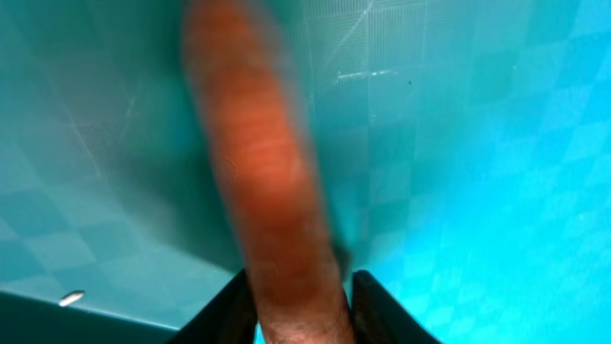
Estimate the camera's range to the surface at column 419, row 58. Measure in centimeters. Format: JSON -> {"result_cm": 7.0}
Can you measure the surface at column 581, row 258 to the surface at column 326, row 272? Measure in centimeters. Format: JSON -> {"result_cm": 12.0}
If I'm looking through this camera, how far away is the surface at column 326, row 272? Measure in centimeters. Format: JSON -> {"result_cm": 8.0}
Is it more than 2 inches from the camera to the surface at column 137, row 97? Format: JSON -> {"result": true}
